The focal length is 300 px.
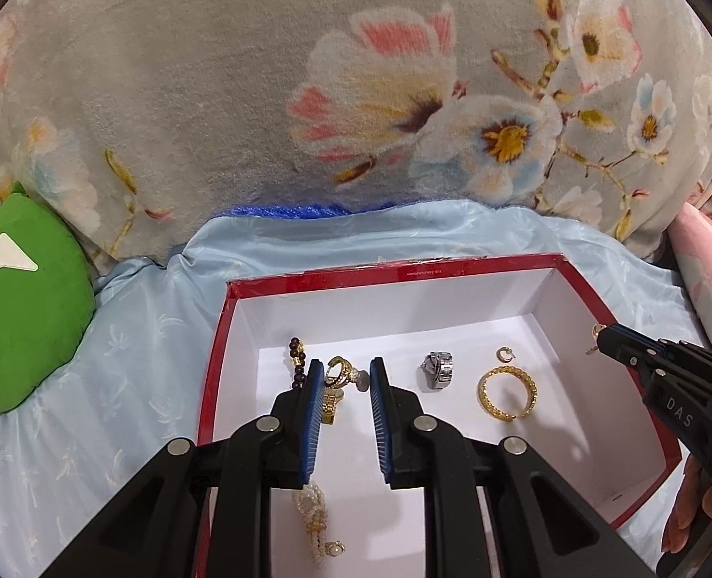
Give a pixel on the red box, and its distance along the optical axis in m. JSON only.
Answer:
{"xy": [394, 272], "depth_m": 0.242}

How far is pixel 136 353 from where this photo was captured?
25.4cm

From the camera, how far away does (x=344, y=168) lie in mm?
328

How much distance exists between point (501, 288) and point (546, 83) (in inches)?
10.05

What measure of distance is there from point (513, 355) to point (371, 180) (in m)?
0.26

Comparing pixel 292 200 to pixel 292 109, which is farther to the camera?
pixel 292 200

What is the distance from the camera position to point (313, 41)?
0.20 metres

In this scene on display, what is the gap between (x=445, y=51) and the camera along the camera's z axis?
216mm

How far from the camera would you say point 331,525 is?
16.3 cm

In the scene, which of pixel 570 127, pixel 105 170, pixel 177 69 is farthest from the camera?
pixel 570 127

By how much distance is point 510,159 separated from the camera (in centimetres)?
32.5

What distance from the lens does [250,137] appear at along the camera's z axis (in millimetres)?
278

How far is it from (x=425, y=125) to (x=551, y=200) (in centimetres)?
26.0

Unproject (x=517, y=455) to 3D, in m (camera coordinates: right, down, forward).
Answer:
(0.041, 0.041, 0.058)

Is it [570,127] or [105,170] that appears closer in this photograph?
[105,170]

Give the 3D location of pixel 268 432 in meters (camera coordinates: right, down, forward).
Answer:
(-0.024, 0.040, 0.074)

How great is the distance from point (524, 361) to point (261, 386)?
262mm

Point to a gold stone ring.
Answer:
(341, 370)

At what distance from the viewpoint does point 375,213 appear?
1.039ft
